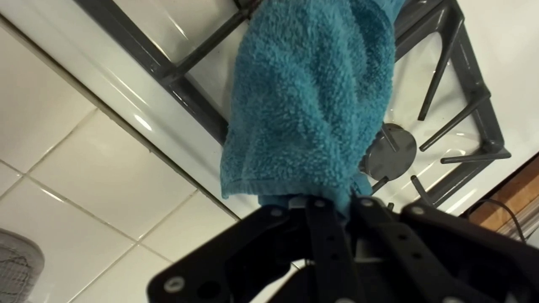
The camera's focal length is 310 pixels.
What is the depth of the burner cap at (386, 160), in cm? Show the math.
True span ≈ 6.5 cm
Opposite edges: (375, 179), (406, 130)
Span in pixels = √((406 − 375)² + (179 − 130)²) = 58 px
Distance from the camera = focal length × true span / span in pixels = 310 × 6.5 / 58 = 34.7 cm
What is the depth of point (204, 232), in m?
0.320
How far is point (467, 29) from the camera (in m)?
0.324
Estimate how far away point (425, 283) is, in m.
0.076
